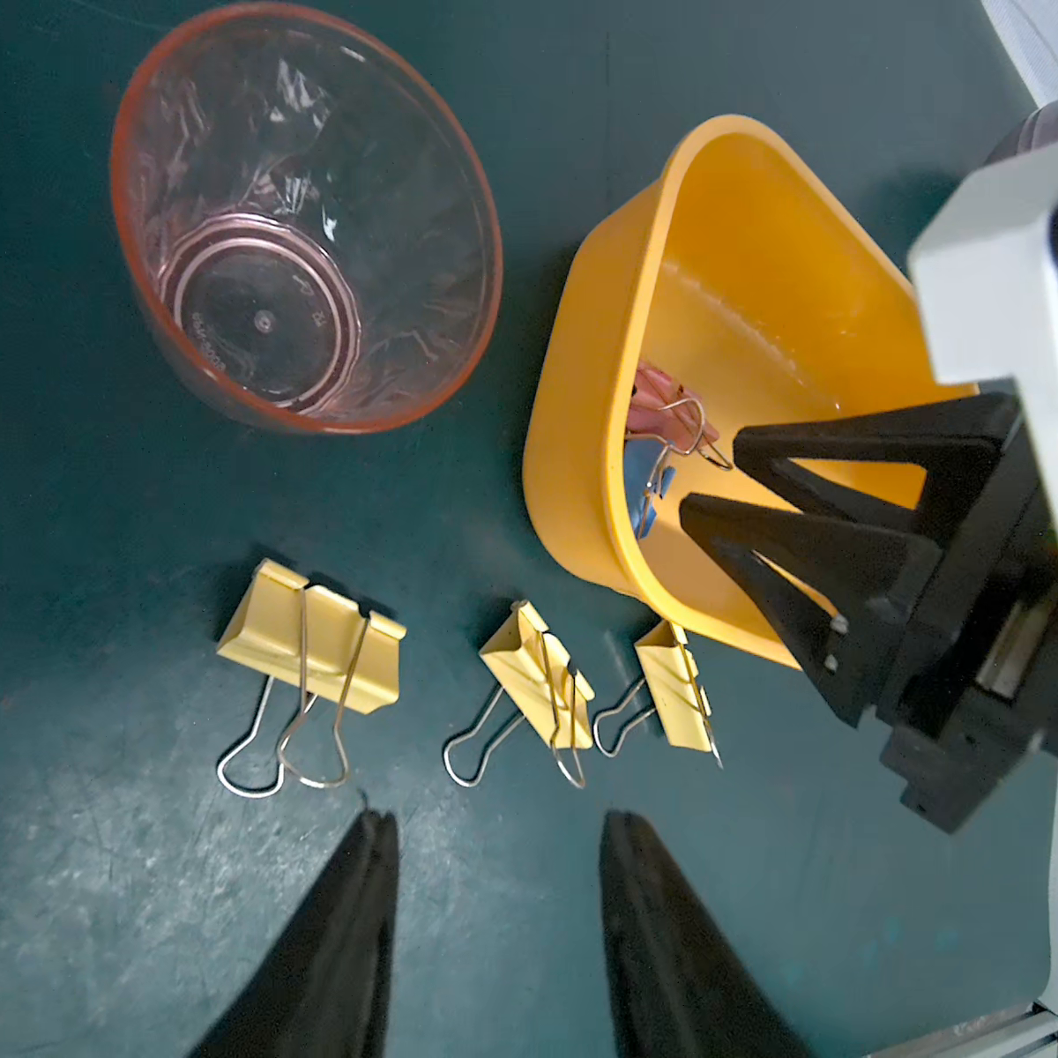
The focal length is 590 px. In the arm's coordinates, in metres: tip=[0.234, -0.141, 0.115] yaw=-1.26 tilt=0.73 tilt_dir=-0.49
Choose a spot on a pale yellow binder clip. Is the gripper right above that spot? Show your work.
Pale yellow binder clip: pixel (296, 633)
Spot straight below the gripper: (330, 702)
Error right in the picture ≈ -0.009 m
Error up in the picture ≈ 0.020 m
Picture right, in the arm's axes = (cos(yaw), sin(yaw)) = (cos(-1.26), sin(-1.26)) = (0.306, -0.952)
Picture up, in the arm's axes = (-sin(yaw), cos(yaw)) = (0.952, 0.306)
Move = error right · picture right + error up · picture up = -0.009 · (0.306, -0.952) + 0.020 · (0.952, 0.306) = (0.016, 0.015) m
Target = tip + move = (0.234, -0.141) + (0.016, 0.015) = (0.250, -0.126) m
Distance to move = √(0.016² + 0.015²) = 0.022 m
Lined up (within 0.02 m)? 0.022 ≥ 0.02, so no
